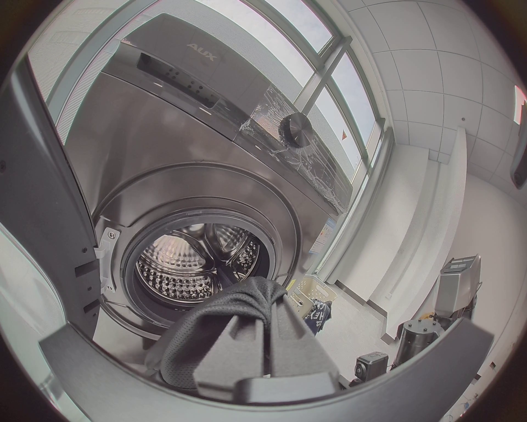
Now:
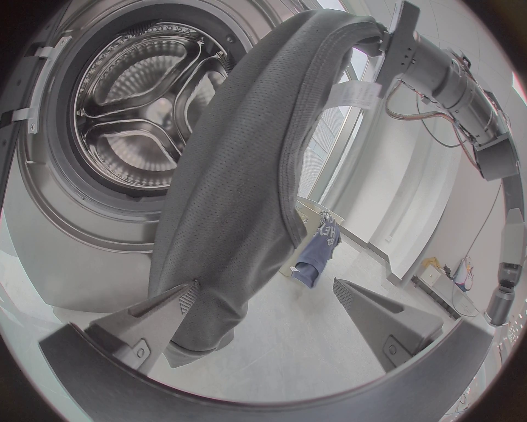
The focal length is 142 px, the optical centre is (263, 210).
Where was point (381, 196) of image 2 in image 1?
[382, 256]
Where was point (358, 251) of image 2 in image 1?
[358, 309]
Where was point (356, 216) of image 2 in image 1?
[357, 276]
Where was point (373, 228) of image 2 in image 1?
[374, 286]
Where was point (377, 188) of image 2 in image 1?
[379, 249]
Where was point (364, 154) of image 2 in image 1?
[367, 215]
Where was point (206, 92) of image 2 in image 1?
hidden
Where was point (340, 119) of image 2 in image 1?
hidden
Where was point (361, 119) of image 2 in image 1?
[366, 182]
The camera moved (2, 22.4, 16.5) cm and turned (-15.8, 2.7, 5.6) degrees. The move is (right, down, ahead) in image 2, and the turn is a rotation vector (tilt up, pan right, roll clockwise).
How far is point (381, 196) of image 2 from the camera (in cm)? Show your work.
In image 1: (382, 256)
Lens distortion: too large to triangulate
Depth ≈ 164.4 cm
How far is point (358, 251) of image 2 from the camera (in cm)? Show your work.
In image 1: (358, 309)
Lens distortion: too large to triangulate
Depth ≈ 164.7 cm
